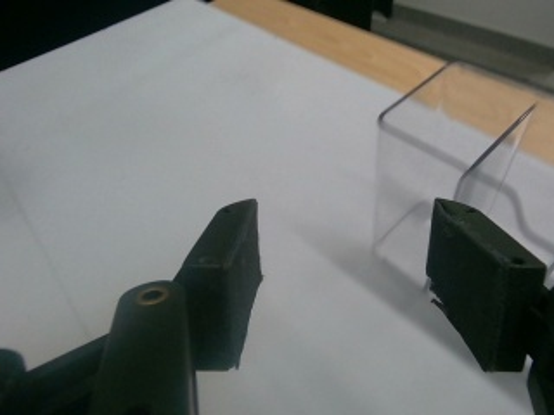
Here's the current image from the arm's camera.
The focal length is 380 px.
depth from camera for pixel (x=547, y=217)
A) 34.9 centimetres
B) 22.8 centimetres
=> B)
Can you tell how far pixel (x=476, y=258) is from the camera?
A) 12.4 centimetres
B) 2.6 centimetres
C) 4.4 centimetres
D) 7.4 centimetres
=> D)
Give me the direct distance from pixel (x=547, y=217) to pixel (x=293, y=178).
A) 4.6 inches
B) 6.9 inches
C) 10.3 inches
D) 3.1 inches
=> B)
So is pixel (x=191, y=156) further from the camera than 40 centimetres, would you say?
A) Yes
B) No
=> B)
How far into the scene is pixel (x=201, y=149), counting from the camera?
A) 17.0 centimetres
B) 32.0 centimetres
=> B)
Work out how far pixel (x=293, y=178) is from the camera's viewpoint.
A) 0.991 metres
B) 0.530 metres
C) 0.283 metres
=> C)
